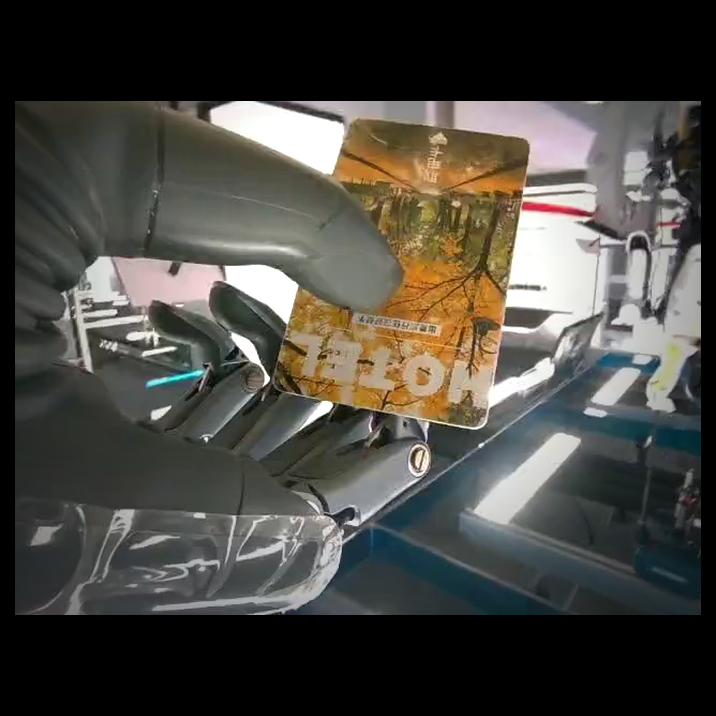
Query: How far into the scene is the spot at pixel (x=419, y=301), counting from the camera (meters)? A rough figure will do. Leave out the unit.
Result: 0.12
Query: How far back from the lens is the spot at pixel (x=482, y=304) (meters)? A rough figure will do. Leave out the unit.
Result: 0.12
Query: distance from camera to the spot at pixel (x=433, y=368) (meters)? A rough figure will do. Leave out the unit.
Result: 0.12
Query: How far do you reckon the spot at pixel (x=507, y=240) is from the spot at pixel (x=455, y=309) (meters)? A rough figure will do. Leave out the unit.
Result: 0.02
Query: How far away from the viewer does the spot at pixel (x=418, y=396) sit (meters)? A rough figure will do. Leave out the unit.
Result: 0.12
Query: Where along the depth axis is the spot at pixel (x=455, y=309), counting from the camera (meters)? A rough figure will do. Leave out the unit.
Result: 0.12
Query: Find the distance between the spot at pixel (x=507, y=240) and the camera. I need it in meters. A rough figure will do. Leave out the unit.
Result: 0.12
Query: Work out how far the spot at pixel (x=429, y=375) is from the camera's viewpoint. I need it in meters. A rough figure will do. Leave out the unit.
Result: 0.12
